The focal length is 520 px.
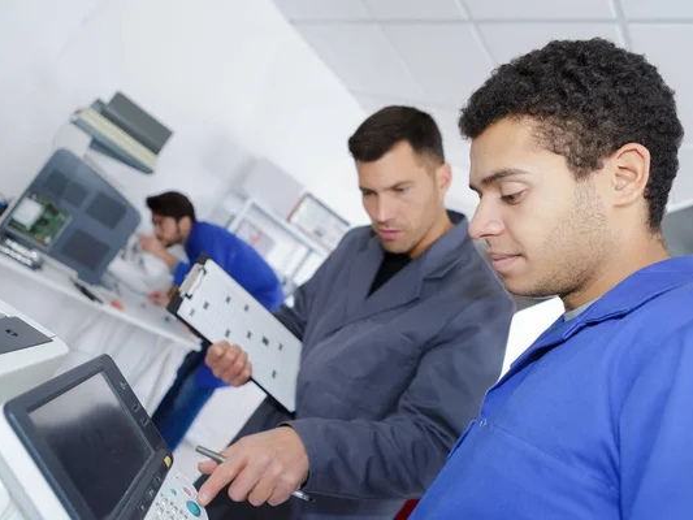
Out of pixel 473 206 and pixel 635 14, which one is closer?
pixel 635 14

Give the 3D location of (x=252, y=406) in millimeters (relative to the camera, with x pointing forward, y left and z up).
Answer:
(3641, 651, -1017)

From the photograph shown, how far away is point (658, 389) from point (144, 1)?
3.00 m

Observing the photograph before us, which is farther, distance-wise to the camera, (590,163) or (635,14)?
(635,14)

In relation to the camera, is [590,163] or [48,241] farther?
[48,241]

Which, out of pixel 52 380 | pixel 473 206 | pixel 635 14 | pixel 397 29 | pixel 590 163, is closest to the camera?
pixel 52 380

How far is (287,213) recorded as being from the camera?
3.62 m

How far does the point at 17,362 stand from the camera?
569mm

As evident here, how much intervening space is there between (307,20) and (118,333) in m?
2.18

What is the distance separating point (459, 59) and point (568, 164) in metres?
2.33

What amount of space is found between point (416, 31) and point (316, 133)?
1441mm

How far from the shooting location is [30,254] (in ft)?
6.07

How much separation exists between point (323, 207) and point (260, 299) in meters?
1.45

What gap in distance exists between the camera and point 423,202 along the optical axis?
1.32 metres

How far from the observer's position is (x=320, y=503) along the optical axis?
1.04m

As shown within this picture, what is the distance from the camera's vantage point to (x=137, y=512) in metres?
0.56

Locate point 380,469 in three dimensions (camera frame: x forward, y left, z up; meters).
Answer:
(0.91, -0.06, -0.36)

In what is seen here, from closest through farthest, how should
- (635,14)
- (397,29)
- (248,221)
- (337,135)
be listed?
(635,14) → (397,29) → (248,221) → (337,135)

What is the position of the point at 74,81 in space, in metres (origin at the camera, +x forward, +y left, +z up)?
(2.54, 1.32, 0.87)

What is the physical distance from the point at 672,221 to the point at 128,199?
2.58 meters

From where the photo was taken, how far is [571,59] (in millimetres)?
683

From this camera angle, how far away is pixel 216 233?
2.54m

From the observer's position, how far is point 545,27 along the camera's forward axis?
2.19m
